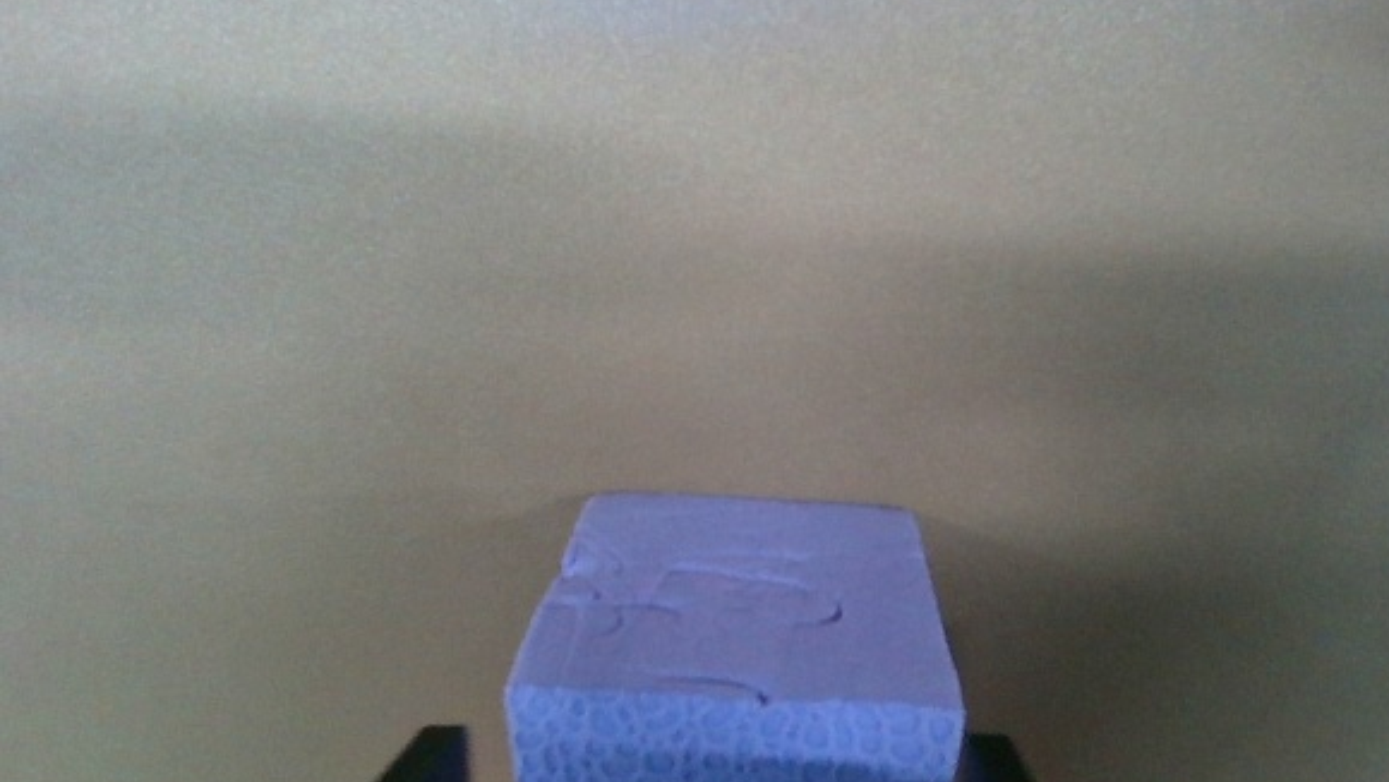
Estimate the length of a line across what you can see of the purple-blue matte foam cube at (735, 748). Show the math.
Real size ≈ 5.6 cm
Opposite edges: (514, 748), (958, 748)
Size in pixels = 958 - 514 = 444 px
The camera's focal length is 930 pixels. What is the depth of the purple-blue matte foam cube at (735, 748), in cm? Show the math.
Distance from the camera = focal length · real size / size in pixels = 930 · 5.6 / 444 = 11.7 cm
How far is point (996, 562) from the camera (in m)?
0.173
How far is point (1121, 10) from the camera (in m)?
0.139
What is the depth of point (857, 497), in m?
0.168
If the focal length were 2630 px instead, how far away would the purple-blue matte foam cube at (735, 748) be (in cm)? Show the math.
Distance from the camera = focal length · real size / size in pixels = 2630 · 5.6 / 444 = 33.2 cm
